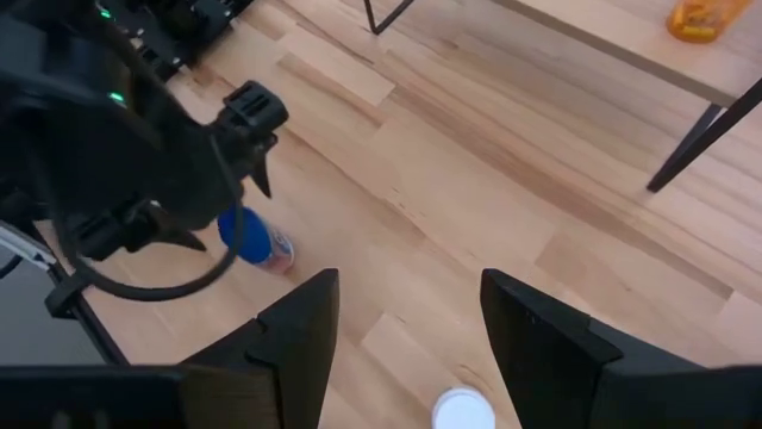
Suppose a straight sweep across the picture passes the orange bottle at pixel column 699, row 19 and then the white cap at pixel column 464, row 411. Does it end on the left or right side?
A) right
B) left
B) left
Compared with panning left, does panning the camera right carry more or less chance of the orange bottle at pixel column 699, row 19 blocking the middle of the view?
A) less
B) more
B) more
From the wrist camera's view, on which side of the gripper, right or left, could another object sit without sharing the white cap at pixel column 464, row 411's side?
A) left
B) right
A) left
